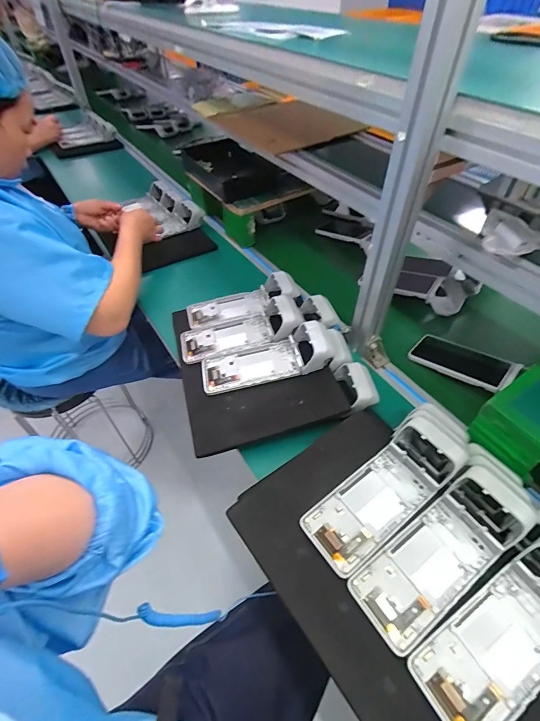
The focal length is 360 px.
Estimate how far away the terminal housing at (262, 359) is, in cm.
62.1
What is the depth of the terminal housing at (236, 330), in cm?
67.4
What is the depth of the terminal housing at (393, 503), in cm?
45.6
